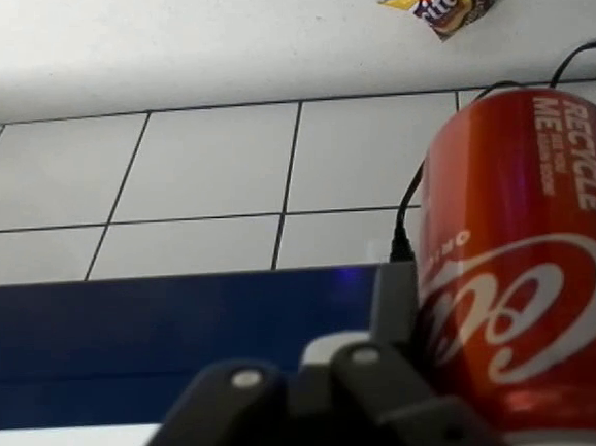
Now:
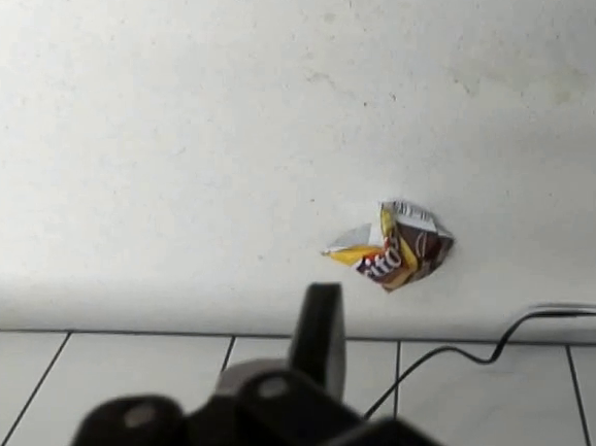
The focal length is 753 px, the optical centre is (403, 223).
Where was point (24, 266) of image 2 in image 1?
[97, 51]
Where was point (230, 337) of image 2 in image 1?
[297, 102]
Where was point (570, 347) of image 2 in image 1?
out of view
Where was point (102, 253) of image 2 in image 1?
[168, 30]
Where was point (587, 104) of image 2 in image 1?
out of view
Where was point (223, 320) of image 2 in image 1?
[288, 87]
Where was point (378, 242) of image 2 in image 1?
out of view
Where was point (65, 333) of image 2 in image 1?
[145, 113]
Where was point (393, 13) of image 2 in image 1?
out of view
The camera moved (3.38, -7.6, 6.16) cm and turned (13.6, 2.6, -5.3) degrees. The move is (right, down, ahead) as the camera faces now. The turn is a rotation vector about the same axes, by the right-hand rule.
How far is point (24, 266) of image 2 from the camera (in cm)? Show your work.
Match in image 1: (97, 51)
Lens distortion: small
Without the rotation = (97, 51) rotated by (-13.6, -2.6, 5.3) degrees = (75, 202)
Parallax in y = 202 - 266 = -64 px
Pixels from centre = 202 - 223 = -21 px
Depth = (focal length * move down - pixels from centre * move ahead) / parallax = (753 * (-7.6) - (-21) * 6.16) / (-64) = (-5722.8 - (-129.36)) / (-64) = -5593.44 / (-64) = 87.4 cm
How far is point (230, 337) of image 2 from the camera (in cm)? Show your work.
Match in image 1: (297, 102)
Lens distortion: small
Without the rotation = (297, 102) rotated by (-13.6, -2.6, 5.3) degrees = (267, 271)
Parallax in y = 271 - 337 = -66 px
Pixels from centre = 271 - 223 = 48 px
Depth = (focal length * move down - pixels from centre * move ahead) / parallax = (753 * (-7.6) - 48 * 6.16) / (-66) = (-5722.8 - 295.68) / (-66) = -6018.48 / (-66) = 91.2 cm
